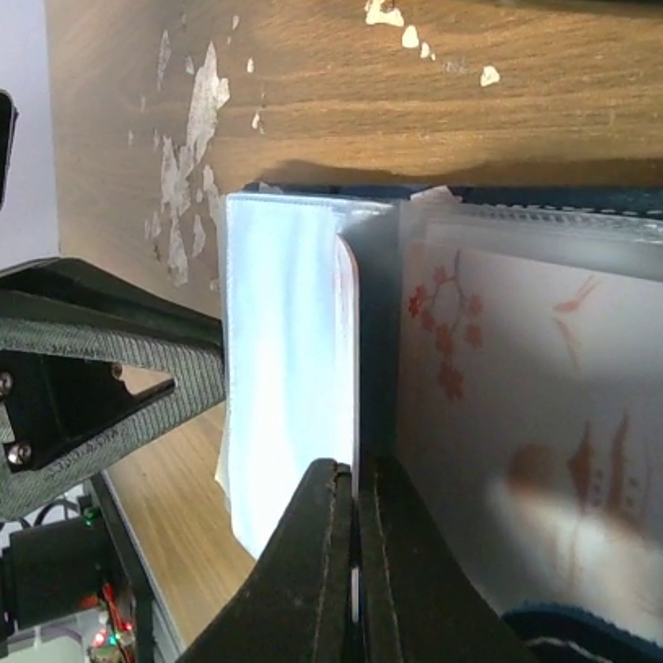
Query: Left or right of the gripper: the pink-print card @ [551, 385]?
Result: I'd say right.
